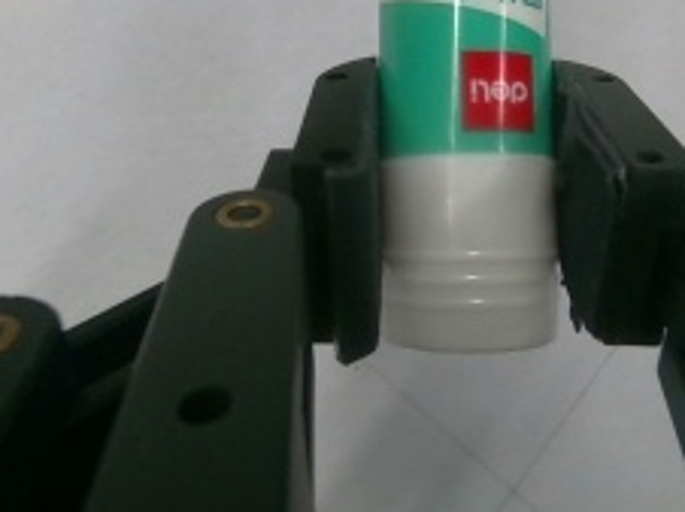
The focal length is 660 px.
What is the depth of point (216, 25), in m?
0.174
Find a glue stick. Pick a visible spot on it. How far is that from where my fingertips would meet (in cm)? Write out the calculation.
Where the fingertips would meet: pixel (447, 150), depth ≈ 10.8 cm
Glue stick: pixel (465, 68), depth ≈ 7.9 cm
Forward = object depth − fingertip depth = 7.9 − 10.8 = -2.9 cm
Right of the fingertips ≈ 0.1 cm
Down from the fingertips ≈ -0.9 cm
Straight-line distance = √(forward² + right² + down²) = √((-2.9)² + 0.1² + (-0.9)²) = 3.0 cm
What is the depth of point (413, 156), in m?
0.081
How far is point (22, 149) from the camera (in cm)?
16.4
